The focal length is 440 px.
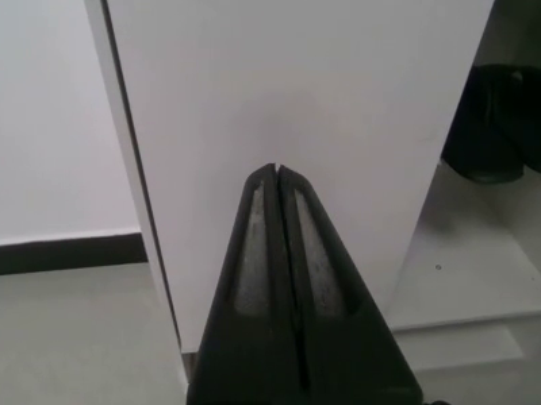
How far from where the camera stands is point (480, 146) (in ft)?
1.437

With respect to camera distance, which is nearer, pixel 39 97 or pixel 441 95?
pixel 441 95

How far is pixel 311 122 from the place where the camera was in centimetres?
31.1

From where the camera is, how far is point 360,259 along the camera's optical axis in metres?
0.423

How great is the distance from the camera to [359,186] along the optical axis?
361 millimetres

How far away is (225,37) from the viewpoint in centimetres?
25.8

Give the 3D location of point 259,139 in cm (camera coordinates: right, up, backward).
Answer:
(-0.9, 4.4, -31.2)

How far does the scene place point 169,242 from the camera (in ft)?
1.187

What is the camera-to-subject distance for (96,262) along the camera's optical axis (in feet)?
2.398

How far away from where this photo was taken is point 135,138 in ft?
0.954

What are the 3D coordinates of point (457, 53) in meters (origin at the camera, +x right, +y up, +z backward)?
(0.120, 0.096, -0.296)

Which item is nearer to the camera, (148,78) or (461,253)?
(148,78)

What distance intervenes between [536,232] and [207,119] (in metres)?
0.489

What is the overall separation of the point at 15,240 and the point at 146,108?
534 millimetres

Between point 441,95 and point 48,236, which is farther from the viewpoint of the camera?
point 48,236

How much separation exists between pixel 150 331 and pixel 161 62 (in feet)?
1.648

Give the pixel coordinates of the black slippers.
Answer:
[520, 120]

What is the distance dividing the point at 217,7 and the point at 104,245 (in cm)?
55.4
